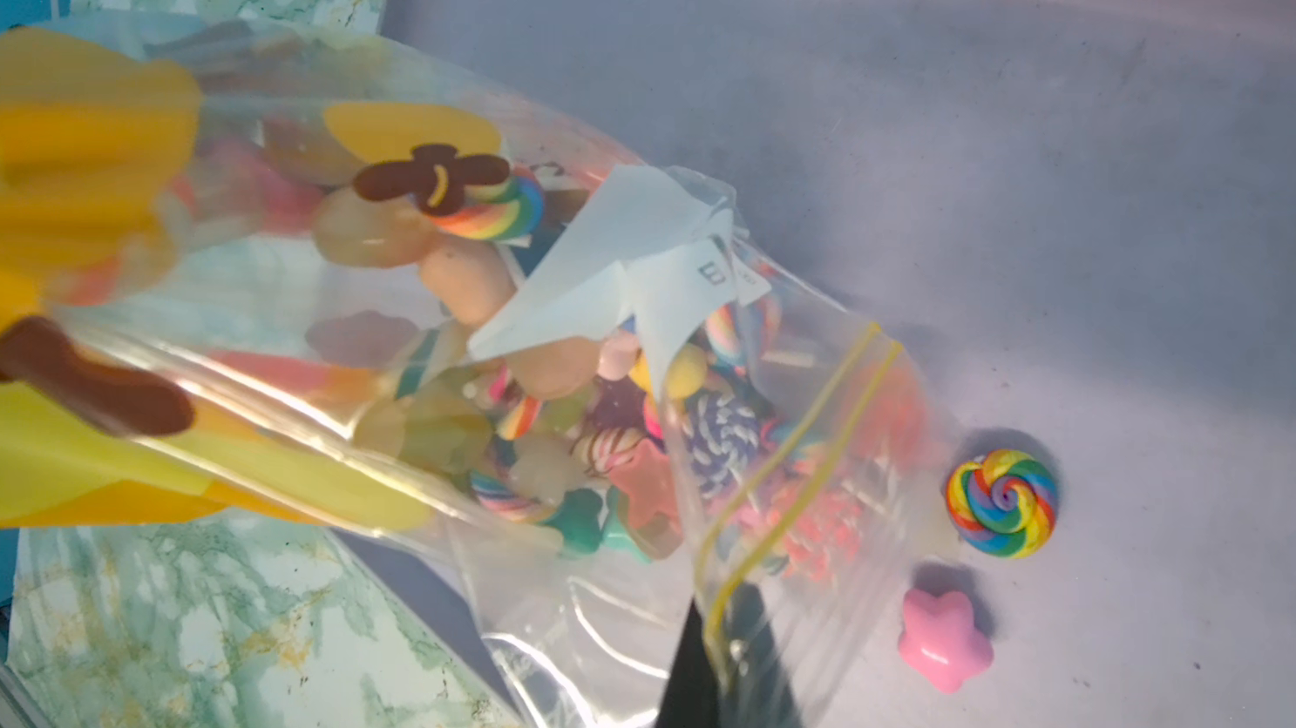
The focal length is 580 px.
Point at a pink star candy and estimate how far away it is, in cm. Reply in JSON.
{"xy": [946, 637], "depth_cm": 15.3}
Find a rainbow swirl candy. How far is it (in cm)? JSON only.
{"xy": [1002, 502], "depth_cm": 15.0}
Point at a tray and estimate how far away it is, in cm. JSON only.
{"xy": [1107, 180], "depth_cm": 14.8}
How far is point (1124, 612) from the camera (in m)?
0.144
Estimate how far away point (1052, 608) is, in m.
0.150
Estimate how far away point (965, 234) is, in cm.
16.1
